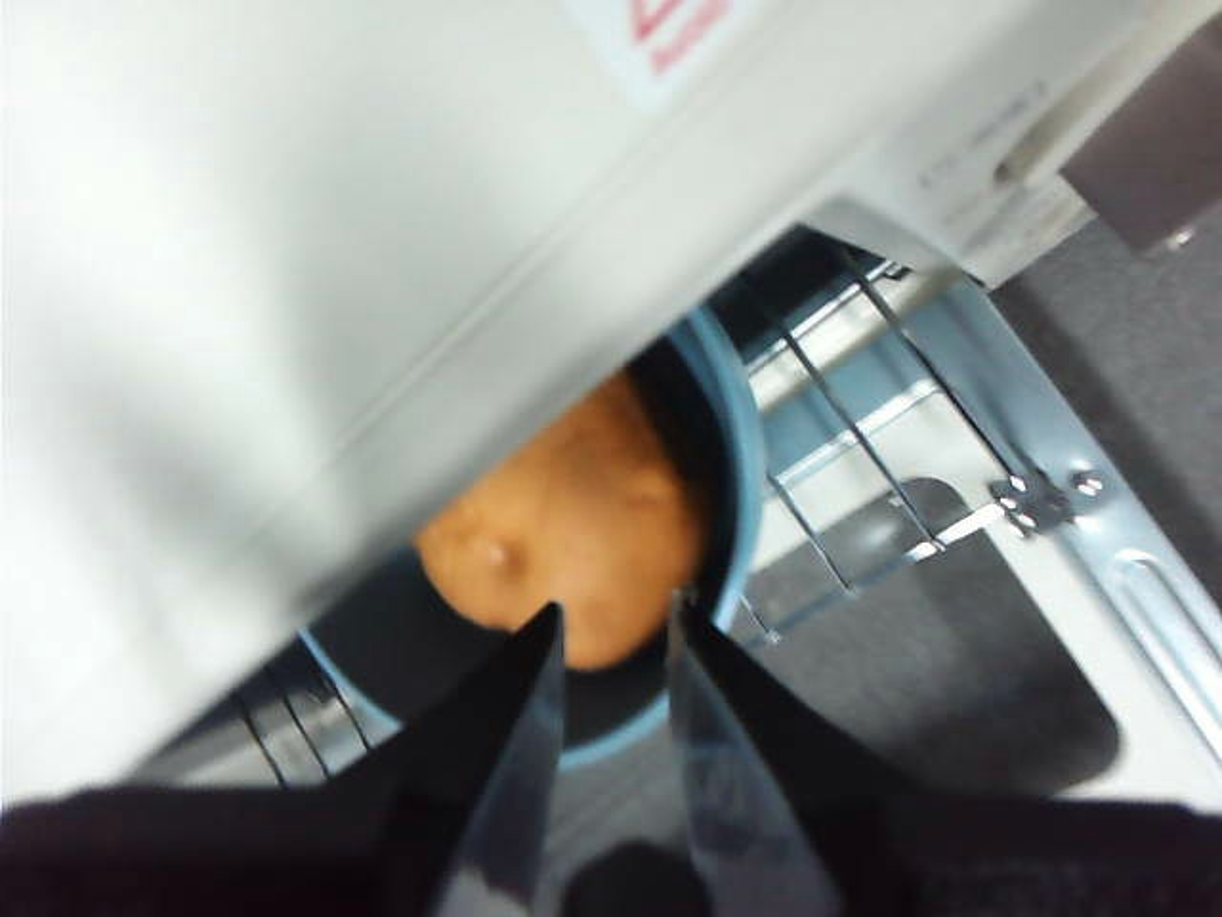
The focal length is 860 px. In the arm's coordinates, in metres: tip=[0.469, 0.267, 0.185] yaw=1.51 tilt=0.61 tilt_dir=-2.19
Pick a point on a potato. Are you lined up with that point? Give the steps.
Potato: pixel (573, 524)
Where the gripper would land if lowered straight down: (713, 585)
Offset right in the picture: about -0.027 m
Offset up in the picture: about 0.010 m
Picture right, in the arm's axes = (cos(yaw), sin(yaw)) = (cos(1.51), sin(1.51)) = (0.061, 0.998)
Picture up, in the arm's axes = (-sin(yaw), cos(yaw)) = (-0.998, 0.061)
Move = offset right * picture right + offset up * picture up = -0.027 * (0.061, 0.998) + 0.010 * (-0.998, 0.061) = (-0.012, -0.026) m
New position = tip + move = (0.469, 0.267) + (-0.012, -0.026) = (0.457, 0.241) m
Length of the move = sqrt((-0.012)^2 + (-0.026)^2) = 0.029 m
Lined up (within 0.02 m)? 0.029 >= 0.02, so no
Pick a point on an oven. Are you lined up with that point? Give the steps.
Oven: pixel (287, 249)
Where the gripper would land if lowered straight down: (713, 585)
Offset right in the picture: about -0.015 m
Offset up in the picture: about 0.050 m
Picture right, in the arm's axes = (cos(yaw), sin(yaw)) = (cos(1.51), sin(1.51)) = (0.061, 0.998)
Picture up, in the arm's axes = (-sin(yaw), cos(yaw)) = (-0.998, 0.061)
Move = offset right * picture right + offset up * picture up = -0.015 * (0.061, 0.998) + 0.050 * (-0.998, 0.061) = (-0.051, -0.012) m
New position = tip + move = (0.469, 0.267) + (-0.051, -0.012) = (0.418, 0.255) m
Length of the move = sqrt((-0.051)^2 + (-0.012)^2) = 0.052 m
Lined up (within 0.02 m)? 0.052 >= 0.02, so no
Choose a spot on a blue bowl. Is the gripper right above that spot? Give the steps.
Blue bowl: pixel (741, 459)
Where the gripper would land if lowered straight down: (713, 585)
Offset right in the picture: about 0.005 m
Offset up in the picture: about 0.024 m
Picture right, in the arm's axes = (cos(yaw), sin(yaw)) = (cos(1.51), sin(1.51)) = (0.061, 0.998)
Picture up, in the arm's axes = (-sin(yaw), cos(yaw)) = (-0.998, 0.061)
Move = offset right * picture right + offset up * picture up = 0.005 * (0.061, 0.998) + 0.024 * (-0.998, 0.061) = (-0.024, 0.006) m
New position = tip + move = (0.469, 0.267) + (-0.024, 0.006) = (0.445, 0.273) m
Length of the move = sqrt((-0.024)^2 + 0.006^2) = 0.025 m
Lined up (within 0.02 m)? 0.025 >= 0.02, so no
